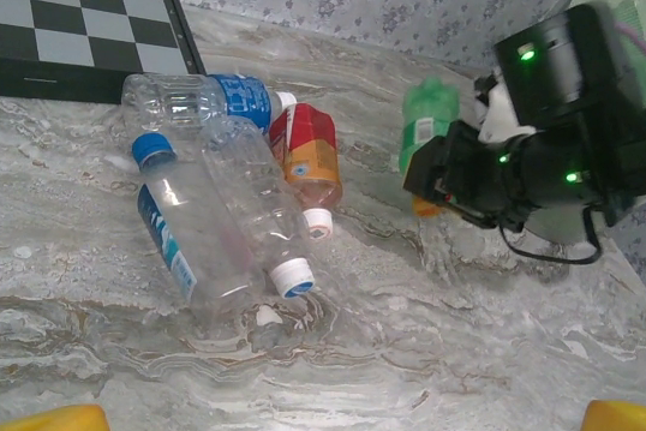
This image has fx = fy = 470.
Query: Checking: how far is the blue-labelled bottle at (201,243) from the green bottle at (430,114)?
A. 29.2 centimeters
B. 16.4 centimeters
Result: A
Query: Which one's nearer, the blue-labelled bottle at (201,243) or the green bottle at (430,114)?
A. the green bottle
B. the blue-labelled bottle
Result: B
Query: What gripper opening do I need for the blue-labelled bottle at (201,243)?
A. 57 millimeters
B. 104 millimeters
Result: A
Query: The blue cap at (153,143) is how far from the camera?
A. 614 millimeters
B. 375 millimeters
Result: B
